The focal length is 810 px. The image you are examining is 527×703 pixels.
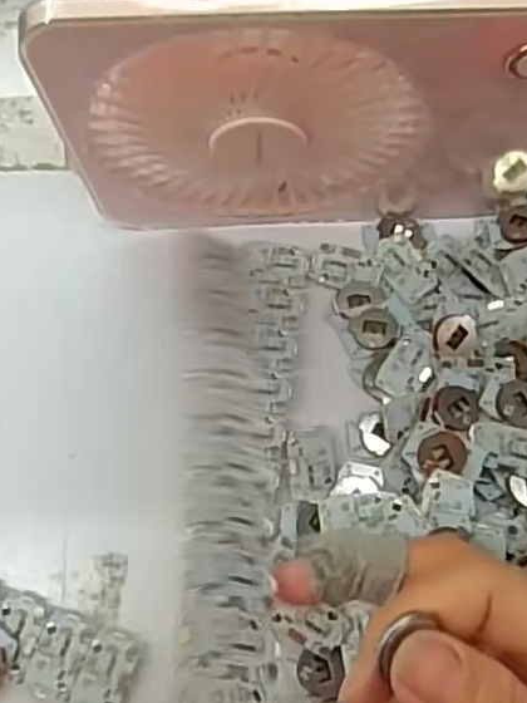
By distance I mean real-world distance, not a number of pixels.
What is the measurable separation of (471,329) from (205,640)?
0.559 feet

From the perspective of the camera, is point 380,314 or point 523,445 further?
point 380,314

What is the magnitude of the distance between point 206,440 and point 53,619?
0.365 ft

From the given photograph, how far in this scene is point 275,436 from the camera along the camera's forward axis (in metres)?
0.322

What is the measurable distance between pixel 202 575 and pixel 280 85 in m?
0.168

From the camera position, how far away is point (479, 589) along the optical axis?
0.670 feet

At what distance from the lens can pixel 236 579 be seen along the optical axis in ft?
0.731

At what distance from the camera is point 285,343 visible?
13.07 inches

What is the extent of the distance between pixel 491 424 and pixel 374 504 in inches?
2.08

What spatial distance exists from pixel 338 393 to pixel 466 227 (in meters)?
0.095

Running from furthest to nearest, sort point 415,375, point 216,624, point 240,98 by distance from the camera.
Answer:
point 415,375
point 240,98
point 216,624

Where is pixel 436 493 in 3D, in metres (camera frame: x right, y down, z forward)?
(0.063, 0.052, 0.294)

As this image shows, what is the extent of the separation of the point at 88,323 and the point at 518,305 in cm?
17.7

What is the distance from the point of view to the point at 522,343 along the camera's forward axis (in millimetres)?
313

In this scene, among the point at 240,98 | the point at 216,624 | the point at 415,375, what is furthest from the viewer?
the point at 415,375

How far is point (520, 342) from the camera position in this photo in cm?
31.4

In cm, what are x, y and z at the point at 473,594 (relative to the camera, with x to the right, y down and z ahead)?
(5.4, 6.2, 20.4)

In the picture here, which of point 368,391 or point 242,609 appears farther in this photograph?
point 368,391

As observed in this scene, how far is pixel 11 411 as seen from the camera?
0.336m

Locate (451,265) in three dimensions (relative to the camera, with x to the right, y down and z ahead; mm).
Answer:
(80, -37, 338)

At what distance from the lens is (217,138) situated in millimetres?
282

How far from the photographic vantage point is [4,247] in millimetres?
351

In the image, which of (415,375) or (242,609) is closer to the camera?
(242,609)
